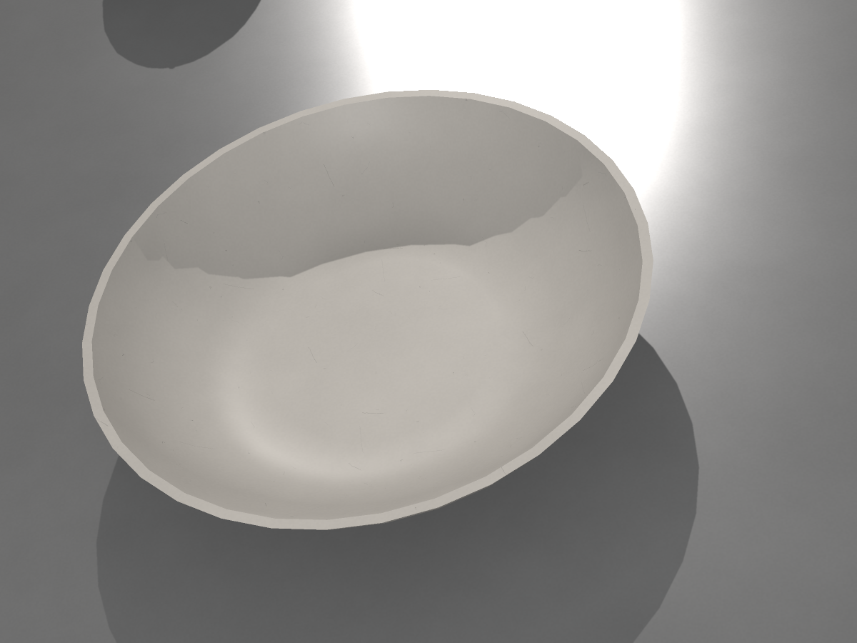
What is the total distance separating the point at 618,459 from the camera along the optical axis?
432 mm

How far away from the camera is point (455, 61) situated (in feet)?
1.839

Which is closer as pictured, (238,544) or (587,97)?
(238,544)

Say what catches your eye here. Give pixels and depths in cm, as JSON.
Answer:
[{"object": "bowl", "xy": [367, 309], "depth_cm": 48.3}]

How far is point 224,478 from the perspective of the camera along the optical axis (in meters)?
0.436

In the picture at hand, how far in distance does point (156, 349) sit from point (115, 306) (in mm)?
18

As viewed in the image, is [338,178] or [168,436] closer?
[168,436]

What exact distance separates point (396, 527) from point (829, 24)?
238 millimetres

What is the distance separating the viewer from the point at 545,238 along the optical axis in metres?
0.478

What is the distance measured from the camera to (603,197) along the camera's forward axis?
0.463m

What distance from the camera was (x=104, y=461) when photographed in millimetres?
469

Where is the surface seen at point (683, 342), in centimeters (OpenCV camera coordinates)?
(7.4, 0.6, 45.4)

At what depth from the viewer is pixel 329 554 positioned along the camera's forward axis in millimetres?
431

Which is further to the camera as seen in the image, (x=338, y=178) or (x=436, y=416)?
(x=338, y=178)

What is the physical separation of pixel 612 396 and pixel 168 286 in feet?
0.473

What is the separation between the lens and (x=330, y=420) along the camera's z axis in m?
0.457

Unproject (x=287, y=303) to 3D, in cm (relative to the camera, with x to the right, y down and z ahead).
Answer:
(-4.5, -0.6, 49.2)

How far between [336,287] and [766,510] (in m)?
0.156
